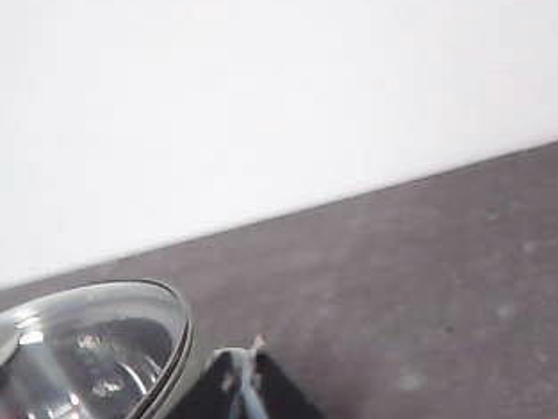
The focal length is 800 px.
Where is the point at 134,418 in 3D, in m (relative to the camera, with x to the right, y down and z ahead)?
(-0.066, 0.095, 0.362)

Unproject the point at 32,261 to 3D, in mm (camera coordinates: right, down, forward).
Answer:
(-319, 67, 1029)

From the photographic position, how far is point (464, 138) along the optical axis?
2.686ft

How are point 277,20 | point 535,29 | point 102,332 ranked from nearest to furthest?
point 102,332
point 535,29
point 277,20

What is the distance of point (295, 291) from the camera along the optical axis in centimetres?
71.4

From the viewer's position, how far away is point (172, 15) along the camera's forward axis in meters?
0.831

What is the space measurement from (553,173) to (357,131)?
208 mm

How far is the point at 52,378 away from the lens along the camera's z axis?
0.482 meters

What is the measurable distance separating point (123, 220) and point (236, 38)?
27.6cm

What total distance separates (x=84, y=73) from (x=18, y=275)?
313 millimetres

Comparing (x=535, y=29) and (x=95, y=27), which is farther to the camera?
(x=95, y=27)

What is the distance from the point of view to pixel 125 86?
34.74 inches

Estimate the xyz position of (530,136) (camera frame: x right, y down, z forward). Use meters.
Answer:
(0.245, -0.071, 0.799)

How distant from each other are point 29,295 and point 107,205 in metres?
0.157

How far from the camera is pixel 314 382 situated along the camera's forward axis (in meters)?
0.580

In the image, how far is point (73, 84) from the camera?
0.895 meters

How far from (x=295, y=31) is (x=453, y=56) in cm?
15.7

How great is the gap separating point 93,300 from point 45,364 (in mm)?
50

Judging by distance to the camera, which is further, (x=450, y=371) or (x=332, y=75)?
(x=332, y=75)

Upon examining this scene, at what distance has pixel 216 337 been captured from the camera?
2.285 feet

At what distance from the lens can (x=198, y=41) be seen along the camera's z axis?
83.8cm

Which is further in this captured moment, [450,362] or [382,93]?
[382,93]

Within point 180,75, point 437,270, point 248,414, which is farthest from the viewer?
point 180,75
